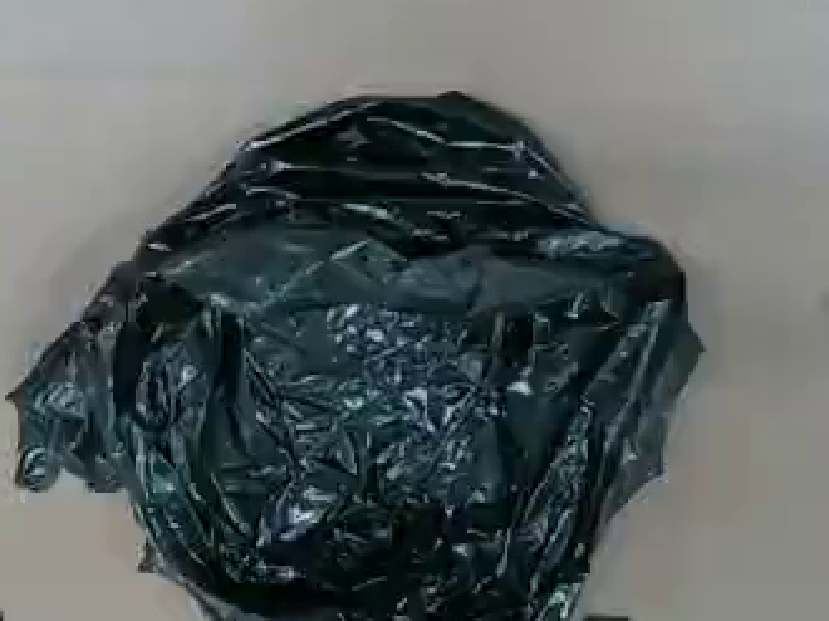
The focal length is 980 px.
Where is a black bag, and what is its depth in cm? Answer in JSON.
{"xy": [378, 383], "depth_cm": 60.2}
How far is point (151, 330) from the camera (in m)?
0.570
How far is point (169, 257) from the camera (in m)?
0.510
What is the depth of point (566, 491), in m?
0.600
